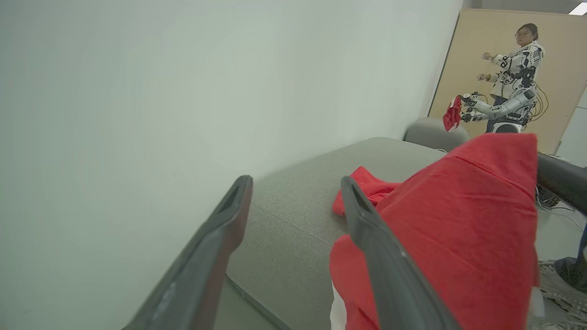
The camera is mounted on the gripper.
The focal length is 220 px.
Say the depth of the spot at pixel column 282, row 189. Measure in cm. about 52.2 cm
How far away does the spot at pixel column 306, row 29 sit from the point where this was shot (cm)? about 58.4 cm
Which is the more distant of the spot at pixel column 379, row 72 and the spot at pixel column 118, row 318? the spot at pixel column 379, row 72
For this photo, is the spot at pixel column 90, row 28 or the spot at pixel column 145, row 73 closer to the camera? the spot at pixel column 90, row 28
